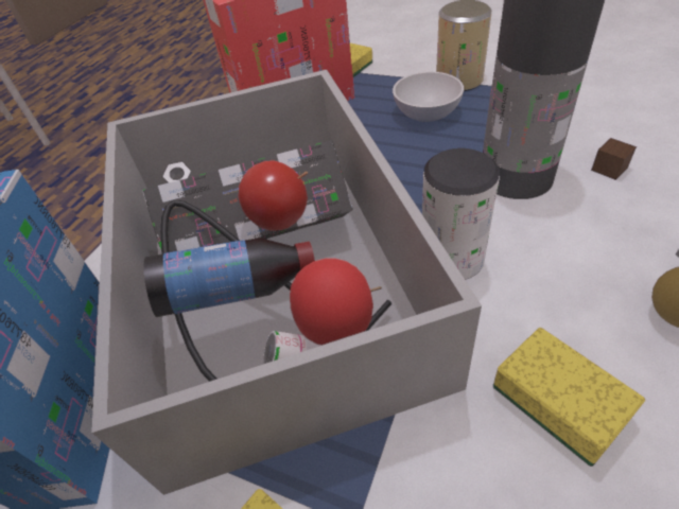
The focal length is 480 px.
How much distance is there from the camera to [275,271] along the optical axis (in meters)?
0.400

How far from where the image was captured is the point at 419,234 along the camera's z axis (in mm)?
388

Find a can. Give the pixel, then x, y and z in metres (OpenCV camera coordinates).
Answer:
(464, 40), at (0.177, -0.303, 0.687)

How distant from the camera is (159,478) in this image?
0.361 m

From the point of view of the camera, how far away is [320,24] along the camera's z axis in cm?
66.2

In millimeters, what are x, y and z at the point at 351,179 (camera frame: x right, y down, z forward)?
(15, -90, 583)

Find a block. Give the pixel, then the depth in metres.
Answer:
[613,158], 0.564 metres

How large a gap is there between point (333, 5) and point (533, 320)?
484 mm

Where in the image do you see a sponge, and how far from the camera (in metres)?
(567,395), 0.371 metres

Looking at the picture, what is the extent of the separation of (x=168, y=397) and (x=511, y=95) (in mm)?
420

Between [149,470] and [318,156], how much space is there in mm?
322

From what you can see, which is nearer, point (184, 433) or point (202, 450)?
point (184, 433)

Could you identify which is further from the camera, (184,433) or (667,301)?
(667,301)

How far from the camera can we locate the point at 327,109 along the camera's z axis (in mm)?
604

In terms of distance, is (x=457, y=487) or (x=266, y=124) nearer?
(x=457, y=487)

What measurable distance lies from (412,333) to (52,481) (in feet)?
0.901

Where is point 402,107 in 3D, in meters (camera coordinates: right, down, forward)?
(0.088, -0.205, 0.677)

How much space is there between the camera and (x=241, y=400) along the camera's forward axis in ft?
1.049

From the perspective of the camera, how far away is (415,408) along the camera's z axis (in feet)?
1.345

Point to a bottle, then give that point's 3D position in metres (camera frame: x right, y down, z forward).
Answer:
[221, 274], at (-0.095, 0.016, 0.388)

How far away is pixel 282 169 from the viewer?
0.443m
